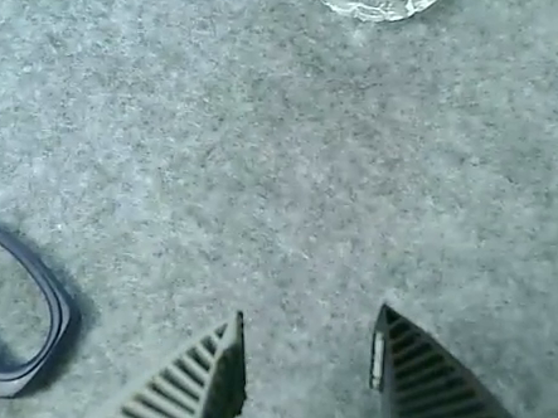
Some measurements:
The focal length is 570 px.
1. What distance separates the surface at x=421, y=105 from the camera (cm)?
18.3 centimetres
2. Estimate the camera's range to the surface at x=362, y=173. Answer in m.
0.178 metres
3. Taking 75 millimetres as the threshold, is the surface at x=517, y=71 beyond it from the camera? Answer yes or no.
Yes
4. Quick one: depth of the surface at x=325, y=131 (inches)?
7.2 inches
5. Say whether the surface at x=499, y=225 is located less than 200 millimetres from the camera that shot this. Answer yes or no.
Yes
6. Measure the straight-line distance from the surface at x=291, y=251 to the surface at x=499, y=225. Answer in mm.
63 millimetres
